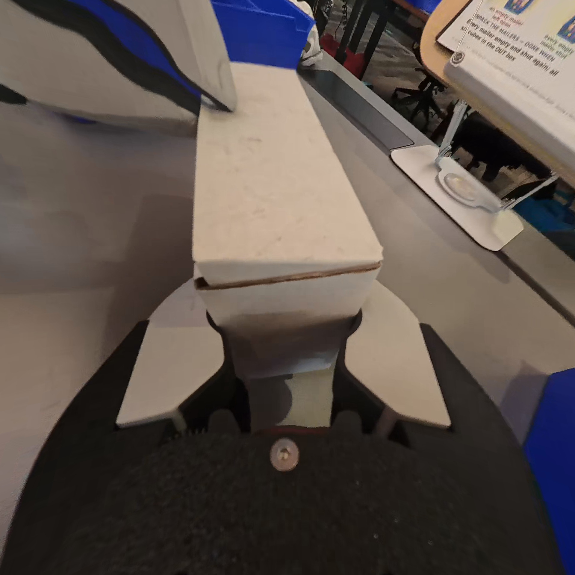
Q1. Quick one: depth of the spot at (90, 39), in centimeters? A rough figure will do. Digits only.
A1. 6

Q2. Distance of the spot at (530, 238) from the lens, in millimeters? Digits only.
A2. 407

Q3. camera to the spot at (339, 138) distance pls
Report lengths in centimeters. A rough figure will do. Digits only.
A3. 38

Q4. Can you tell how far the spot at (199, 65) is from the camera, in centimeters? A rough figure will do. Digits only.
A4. 7

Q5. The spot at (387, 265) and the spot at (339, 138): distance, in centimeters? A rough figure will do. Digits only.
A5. 24

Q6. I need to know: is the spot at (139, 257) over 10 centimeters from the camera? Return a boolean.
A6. true

